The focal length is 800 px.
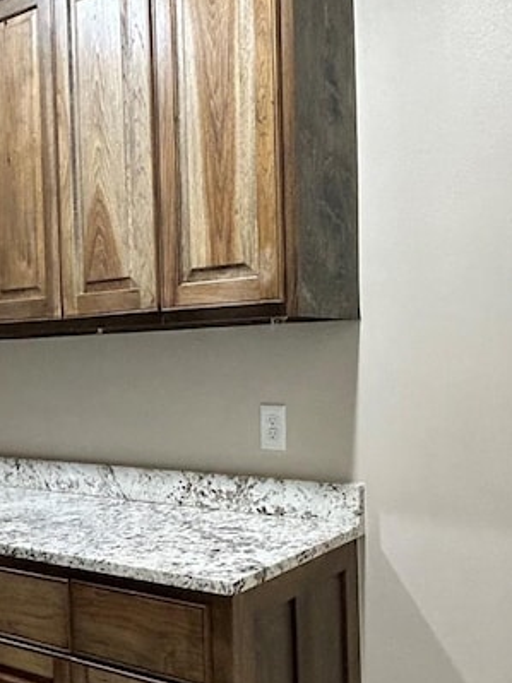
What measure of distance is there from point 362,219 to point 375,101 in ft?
0.95

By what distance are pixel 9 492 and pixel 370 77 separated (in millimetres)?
1727

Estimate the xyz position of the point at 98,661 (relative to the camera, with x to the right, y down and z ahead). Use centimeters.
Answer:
(-34, 70, 171)

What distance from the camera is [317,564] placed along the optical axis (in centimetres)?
182

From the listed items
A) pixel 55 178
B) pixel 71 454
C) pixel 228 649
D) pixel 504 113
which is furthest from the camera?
pixel 71 454

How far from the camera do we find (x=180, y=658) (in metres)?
1.58

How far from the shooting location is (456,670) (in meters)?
1.88

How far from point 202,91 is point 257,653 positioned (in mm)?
1260

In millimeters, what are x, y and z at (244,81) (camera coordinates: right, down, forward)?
(-27, -583, 1824)

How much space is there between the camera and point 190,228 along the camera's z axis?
1.91 m

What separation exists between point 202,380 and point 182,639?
0.88 meters

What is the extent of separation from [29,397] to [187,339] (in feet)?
2.44

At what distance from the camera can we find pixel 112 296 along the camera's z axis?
205 centimetres

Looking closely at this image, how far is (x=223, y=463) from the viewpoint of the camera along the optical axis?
227cm

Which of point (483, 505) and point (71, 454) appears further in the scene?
point (71, 454)

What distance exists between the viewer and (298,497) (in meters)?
2.09

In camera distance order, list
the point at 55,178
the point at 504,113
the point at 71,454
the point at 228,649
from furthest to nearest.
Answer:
the point at 71,454 → the point at 55,178 → the point at 504,113 → the point at 228,649

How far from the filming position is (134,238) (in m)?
2.00

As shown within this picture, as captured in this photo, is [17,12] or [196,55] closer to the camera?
[196,55]

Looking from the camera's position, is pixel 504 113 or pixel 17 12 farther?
pixel 17 12

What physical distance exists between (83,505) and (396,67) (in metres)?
1.50

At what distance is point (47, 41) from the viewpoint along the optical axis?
218 centimetres

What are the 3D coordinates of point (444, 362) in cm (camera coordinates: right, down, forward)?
(45, 5, 191)
